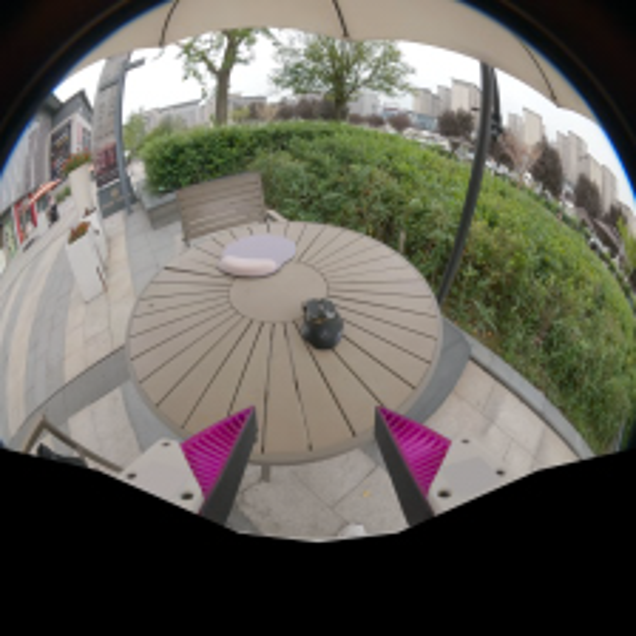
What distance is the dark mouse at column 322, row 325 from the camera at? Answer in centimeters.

47.9

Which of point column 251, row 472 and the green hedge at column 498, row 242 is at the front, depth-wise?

point column 251, row 472

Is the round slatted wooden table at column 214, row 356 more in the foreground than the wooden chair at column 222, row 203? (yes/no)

Yes.

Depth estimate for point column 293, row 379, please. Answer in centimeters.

44.5

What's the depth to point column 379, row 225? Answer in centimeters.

201.8

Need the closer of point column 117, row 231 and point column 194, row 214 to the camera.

point column 194, row 214

